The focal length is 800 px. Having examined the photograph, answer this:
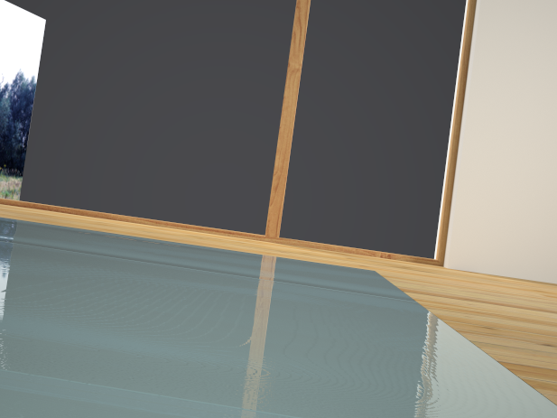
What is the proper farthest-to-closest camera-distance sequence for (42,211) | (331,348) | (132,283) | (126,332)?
(42,211), (132,283), (331,348), (126,332)

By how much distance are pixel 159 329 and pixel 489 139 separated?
3.56 meters

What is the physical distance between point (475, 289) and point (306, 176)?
1.69 meters

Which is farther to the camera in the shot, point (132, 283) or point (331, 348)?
point (132, 283)

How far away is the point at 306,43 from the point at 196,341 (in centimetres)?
366

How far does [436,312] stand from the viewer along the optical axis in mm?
2051

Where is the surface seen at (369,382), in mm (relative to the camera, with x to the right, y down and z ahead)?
(117, 223, 1059)

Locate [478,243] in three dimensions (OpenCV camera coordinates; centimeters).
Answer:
(108, 18, 447)

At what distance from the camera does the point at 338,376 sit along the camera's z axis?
41.9 inches

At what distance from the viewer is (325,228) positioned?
182 inches

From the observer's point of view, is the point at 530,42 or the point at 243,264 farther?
the point at 530,42

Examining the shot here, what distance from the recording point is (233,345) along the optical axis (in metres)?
1.17

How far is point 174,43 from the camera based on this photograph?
4637 mm

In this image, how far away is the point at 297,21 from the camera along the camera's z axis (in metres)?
4.61

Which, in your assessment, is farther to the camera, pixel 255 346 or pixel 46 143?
pixel 46 143

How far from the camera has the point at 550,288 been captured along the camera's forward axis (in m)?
3.92

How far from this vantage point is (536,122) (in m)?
4.46

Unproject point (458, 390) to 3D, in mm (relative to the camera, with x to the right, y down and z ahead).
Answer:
(236, 239, 1095)

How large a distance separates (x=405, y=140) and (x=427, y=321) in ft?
9.50

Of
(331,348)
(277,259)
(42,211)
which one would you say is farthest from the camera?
(42,211)

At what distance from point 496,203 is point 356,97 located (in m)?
0.97

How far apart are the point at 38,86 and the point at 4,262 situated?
3.10 meters

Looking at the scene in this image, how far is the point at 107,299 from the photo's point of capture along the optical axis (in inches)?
56.9
